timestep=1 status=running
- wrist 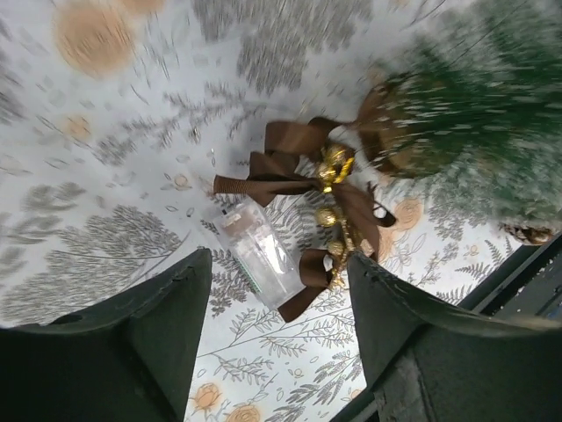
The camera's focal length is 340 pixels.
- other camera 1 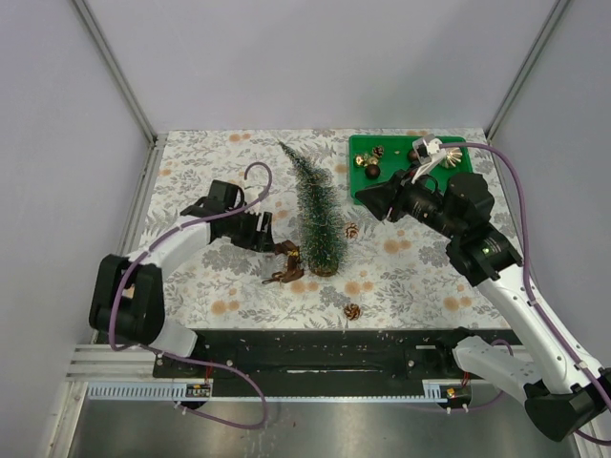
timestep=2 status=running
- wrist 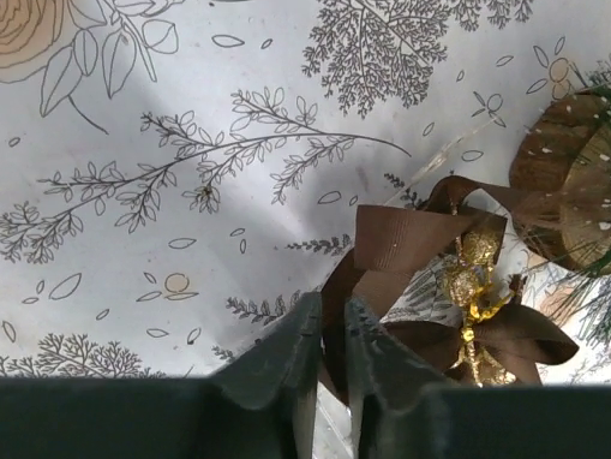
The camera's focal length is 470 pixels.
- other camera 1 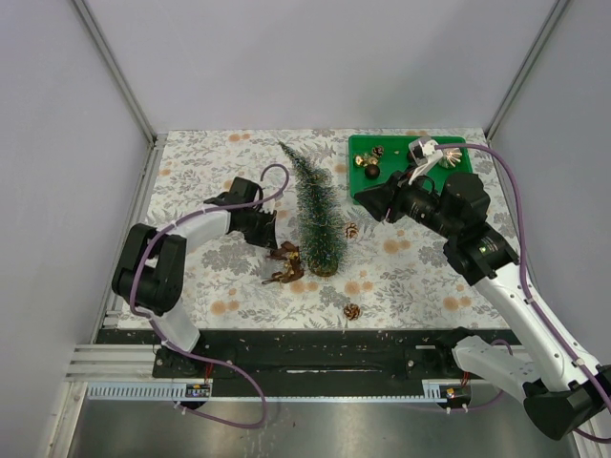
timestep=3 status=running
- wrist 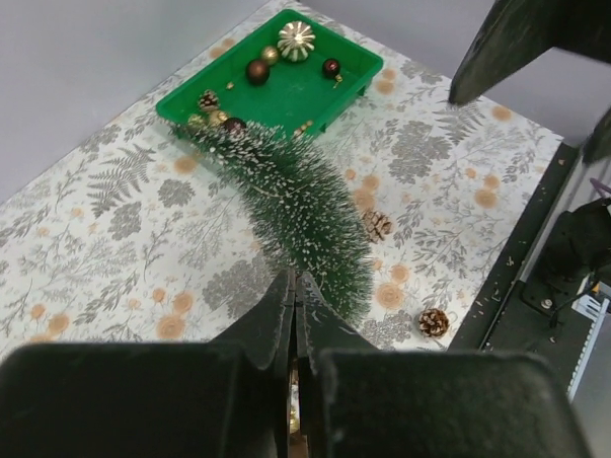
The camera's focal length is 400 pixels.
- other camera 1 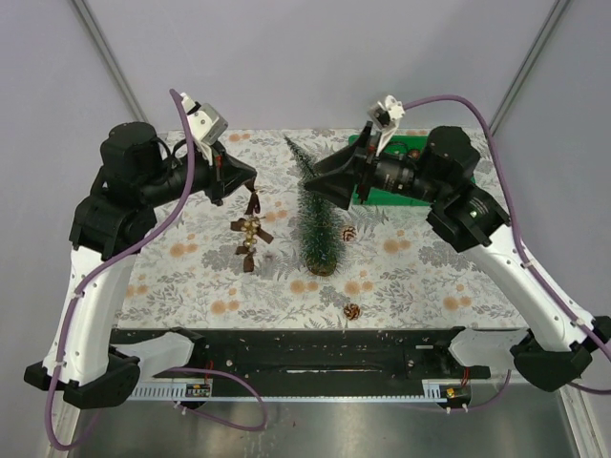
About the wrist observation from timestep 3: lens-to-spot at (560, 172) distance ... 74 centimetres.
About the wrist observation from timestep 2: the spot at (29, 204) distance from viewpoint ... 13 centimetres.
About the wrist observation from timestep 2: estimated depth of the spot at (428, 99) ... 16 centimetres.
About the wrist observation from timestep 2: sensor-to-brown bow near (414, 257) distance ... 14 centimetres.
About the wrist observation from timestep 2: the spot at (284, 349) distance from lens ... 10 centimetres.
